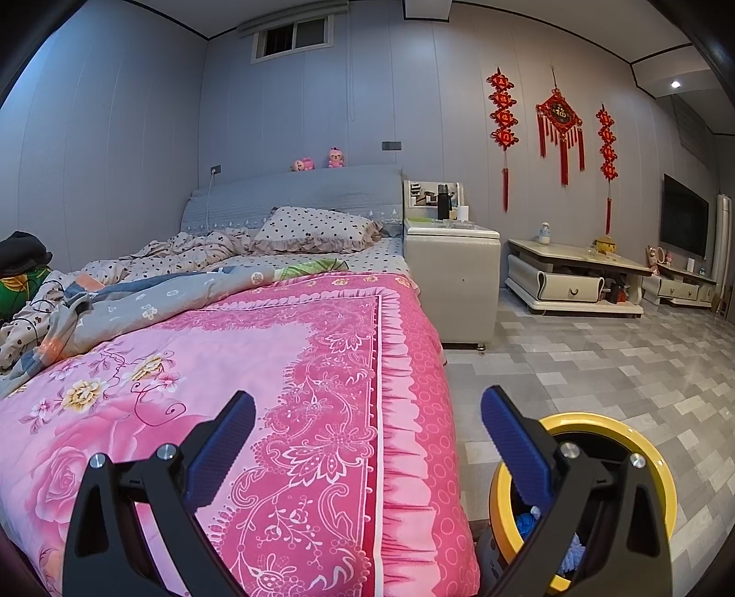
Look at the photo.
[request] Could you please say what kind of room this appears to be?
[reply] A bedroom
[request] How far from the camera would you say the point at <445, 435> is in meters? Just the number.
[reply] 0.28
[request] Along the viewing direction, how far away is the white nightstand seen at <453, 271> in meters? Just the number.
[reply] 1.25
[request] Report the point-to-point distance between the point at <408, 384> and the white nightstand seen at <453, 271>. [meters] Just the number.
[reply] 1.00
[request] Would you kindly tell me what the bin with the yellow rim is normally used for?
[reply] It is normally used for holding rubbish.
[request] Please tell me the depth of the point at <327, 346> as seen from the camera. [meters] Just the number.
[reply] 0.44
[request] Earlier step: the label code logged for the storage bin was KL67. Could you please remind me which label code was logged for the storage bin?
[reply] KL67
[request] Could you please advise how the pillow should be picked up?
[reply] Please grip a corner or edge of the pillow firmly and lift it gently, as it is soft and deformable.
